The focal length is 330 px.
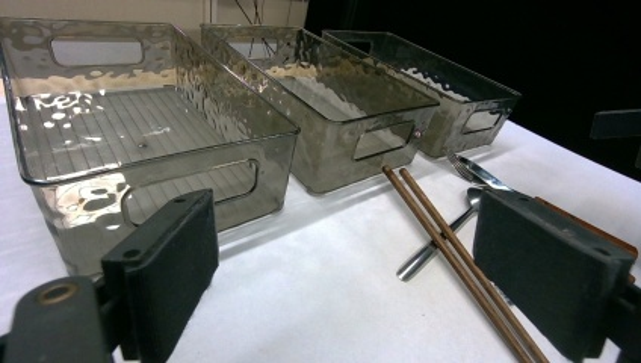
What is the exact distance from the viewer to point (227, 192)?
0.28 meters

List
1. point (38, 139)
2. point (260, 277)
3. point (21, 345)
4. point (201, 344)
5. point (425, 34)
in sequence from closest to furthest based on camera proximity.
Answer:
point (21, 345)
point (201, 344)
point (260, 277)
point (38, 139)
point (425, 34)

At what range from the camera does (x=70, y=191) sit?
155 millimetres

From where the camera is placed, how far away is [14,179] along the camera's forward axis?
24.1cm

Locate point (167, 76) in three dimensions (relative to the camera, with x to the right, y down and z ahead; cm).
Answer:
(-18.9, -13.0, 40.1)

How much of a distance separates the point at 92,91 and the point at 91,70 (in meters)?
0.02

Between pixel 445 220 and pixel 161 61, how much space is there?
0.37 m

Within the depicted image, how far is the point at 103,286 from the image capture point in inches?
2.41

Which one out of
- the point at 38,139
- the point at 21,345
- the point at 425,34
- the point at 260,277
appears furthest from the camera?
the point at 425,34

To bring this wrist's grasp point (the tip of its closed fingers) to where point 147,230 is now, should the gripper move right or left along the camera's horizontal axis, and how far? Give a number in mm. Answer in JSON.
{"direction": "left", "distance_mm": 47}

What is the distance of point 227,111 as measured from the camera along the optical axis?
312mm

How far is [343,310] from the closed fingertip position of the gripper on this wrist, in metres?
0.12

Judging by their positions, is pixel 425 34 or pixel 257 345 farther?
pixel 425 34

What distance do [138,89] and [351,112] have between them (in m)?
0.27

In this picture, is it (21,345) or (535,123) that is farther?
(535,123)

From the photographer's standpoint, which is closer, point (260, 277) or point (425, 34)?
point (260, 277)

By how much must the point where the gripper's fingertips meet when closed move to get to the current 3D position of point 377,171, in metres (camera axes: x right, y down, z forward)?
(0.049, -0.018, 0.225)

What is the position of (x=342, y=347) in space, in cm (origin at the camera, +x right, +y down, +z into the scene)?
(1.3, 9.7, 19.2)

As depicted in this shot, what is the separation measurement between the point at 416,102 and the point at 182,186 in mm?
254

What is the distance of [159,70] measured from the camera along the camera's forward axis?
39.4 cm

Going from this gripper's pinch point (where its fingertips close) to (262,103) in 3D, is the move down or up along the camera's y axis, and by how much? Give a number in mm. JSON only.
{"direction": "up", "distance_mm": 70}

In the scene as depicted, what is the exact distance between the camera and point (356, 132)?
274mm

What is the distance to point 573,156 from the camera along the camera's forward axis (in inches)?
19.75

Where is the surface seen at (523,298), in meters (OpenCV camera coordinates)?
(0.050, 0.029, 0.080)

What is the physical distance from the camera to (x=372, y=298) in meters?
0.22

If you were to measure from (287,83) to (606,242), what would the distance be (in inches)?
18.71

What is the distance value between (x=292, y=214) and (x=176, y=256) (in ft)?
0.67
